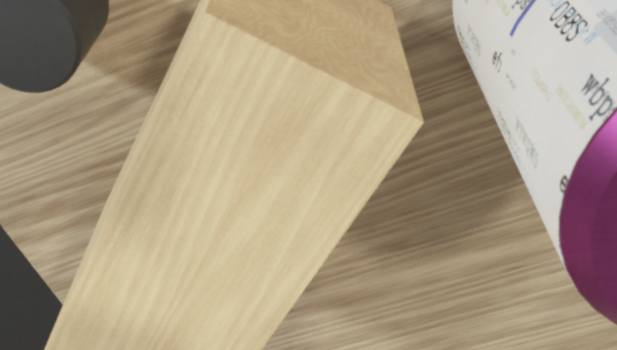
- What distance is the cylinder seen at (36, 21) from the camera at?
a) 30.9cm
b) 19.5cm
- b)
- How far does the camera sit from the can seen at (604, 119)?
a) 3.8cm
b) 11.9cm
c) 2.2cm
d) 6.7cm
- b)
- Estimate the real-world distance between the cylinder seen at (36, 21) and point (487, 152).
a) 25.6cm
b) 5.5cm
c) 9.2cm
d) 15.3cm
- d)
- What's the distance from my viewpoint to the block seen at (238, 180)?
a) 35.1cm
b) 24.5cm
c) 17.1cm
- c)
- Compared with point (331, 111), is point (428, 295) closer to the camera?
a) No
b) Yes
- a)
